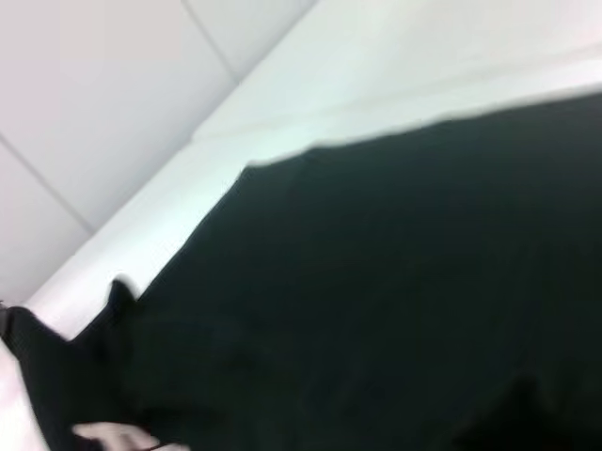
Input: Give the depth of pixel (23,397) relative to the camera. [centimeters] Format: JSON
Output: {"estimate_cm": 59.8}
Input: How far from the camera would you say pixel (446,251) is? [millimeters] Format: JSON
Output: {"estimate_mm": 400}
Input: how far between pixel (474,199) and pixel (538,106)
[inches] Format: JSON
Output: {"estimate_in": 4.3}
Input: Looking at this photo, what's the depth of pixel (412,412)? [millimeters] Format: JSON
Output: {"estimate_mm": 315}
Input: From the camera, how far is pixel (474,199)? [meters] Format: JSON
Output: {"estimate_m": 0.425}
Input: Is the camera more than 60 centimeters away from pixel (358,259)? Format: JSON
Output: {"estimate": false}
